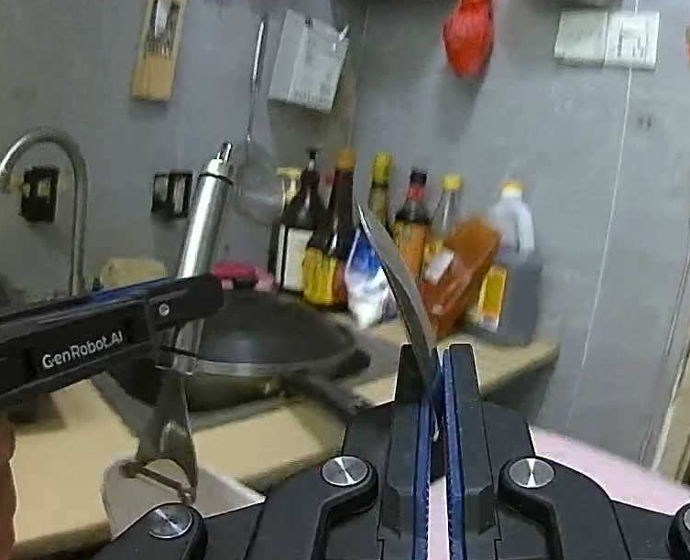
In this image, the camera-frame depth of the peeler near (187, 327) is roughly 24 centimetres.
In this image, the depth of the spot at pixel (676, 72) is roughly 68 centimetres.
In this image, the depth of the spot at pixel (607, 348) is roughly 81 centimetres.
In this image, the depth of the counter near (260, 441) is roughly 52 centimetres.
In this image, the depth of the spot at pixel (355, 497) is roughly 8 centimetres.
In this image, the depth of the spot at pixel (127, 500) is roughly 24 centimetres.
